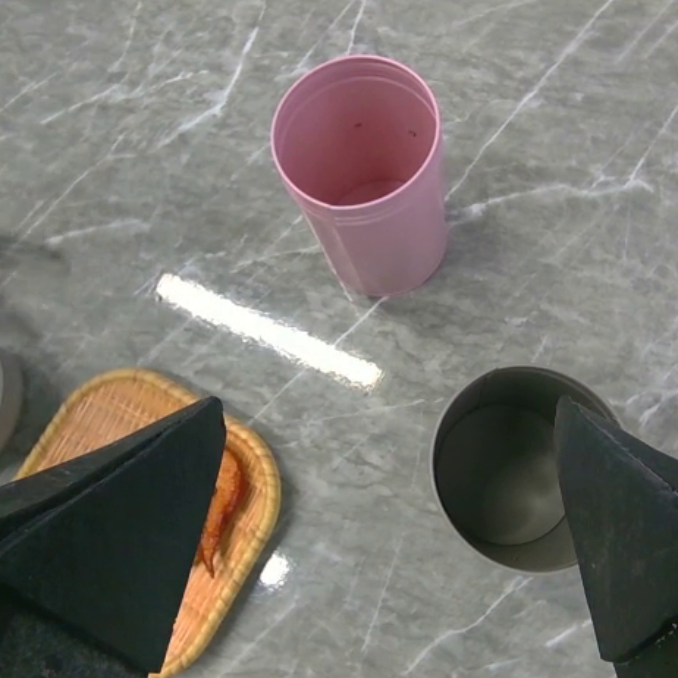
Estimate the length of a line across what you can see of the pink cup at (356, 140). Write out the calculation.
Actual span: about 17.4 cm
Opposite edges: (352, 56), (364, 292)
Apparent span = sqrt((364 - 352)^2 + (292 - 56)^2) = 236 px
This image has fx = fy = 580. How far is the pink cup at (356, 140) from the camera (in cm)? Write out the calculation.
Depth = focal length * actual span / apparent span = 580 * 17.4 / 236 = 42.8 cm
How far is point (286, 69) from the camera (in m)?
0.55
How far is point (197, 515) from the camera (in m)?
0.13
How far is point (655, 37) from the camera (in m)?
0.52
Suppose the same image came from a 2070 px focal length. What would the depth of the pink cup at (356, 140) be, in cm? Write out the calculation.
Depth = focal length * actual span / apparent span = 2070 * 17.4 / 236 = 152.6 cm
